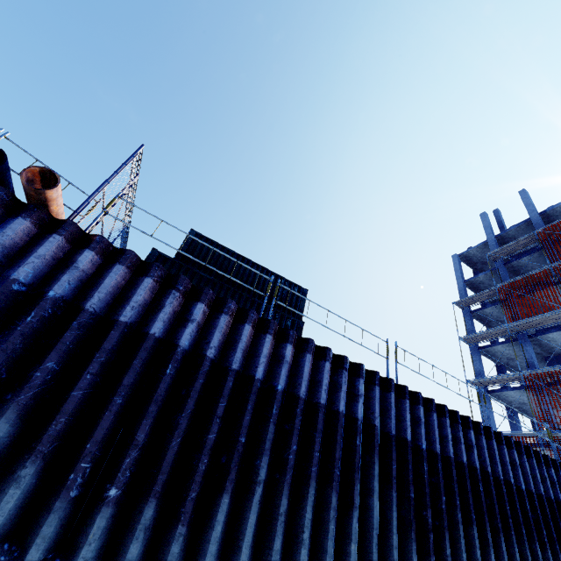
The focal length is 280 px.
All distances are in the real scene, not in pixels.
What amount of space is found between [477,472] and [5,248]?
10850 mm

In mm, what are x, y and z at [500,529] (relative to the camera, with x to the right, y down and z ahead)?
(5183, 5866, 6621)

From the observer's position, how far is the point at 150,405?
4.15 meters

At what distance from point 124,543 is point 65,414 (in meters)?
1.75

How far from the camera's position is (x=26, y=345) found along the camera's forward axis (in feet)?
12.5

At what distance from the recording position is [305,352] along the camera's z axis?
5996 mm

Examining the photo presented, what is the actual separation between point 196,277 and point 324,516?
7320 mm

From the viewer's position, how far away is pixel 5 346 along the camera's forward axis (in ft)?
11.9

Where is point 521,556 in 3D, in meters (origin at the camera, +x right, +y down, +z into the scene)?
(5.79, 6.61, 6.73)

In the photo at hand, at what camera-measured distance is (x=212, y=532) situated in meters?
3.89

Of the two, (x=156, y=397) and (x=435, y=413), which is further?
(x=435, y=413)

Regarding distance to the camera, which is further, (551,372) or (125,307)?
(551,372)

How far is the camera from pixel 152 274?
500 cm

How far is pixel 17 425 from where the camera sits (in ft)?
11.2

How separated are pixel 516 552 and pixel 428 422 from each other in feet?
11.1

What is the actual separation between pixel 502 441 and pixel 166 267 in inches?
451

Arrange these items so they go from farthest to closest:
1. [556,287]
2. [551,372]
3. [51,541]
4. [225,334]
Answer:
[556,287]
[551,372]
[225,334]
[51,541]

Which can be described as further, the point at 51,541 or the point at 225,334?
the point at 225,334

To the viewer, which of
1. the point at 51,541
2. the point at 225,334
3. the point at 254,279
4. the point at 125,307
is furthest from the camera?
the point at 254,279

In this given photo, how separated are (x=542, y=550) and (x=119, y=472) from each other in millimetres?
10419

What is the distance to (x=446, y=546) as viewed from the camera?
5680 mm

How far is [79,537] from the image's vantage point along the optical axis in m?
3.30

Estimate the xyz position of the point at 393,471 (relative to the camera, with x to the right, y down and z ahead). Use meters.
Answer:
(2.33, 3.95, 5.80)
